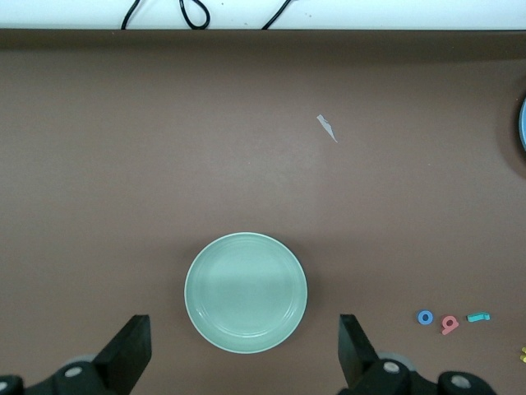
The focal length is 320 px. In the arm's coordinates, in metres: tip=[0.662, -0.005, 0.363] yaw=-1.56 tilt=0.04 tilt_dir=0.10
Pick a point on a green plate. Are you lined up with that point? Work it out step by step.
Green plate: pixel (245, 287)
Where the gripper would land: (260, 227)
Gap right in the picture ≈ -0.028 m
Gap up in the picture ≈ -0.101 m
Picture right, in the arm's axes = (cos(yaw), sin(yaw)) = (cos(-1.56), sin(-1.56)) = (0.011, -1.000)
Picture up, in the arm's axes = (-sin(yaw), cos(yaw)) = (1.000, 0.011)
Move = gap right * picture right + gap up * picture up = -0.028 * (0.011, -1.000) + (-0.101) * (1.000, 0.011) = (-0.101, 0.027) m
Goal = tip + move = (0.662, -0.005) + (-0.101, 0.027) = (0.561, 0.022) m
Distance to move = sqrt((-0.101)^2 + 0.027^2) = 0.105 m
Lined up (within 0.02 m)? 0.105 >= 0.02, so no
